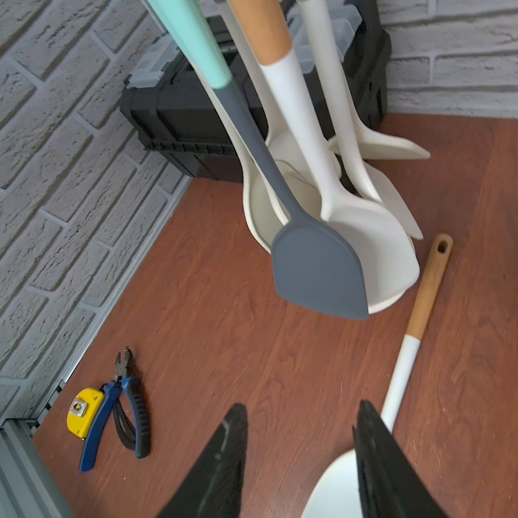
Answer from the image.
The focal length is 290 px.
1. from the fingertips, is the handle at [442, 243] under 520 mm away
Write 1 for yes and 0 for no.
1
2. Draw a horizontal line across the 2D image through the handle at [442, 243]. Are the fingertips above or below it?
below
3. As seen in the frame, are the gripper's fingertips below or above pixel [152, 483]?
above
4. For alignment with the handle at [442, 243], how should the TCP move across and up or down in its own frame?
right by 171 mm, down by 62 mm
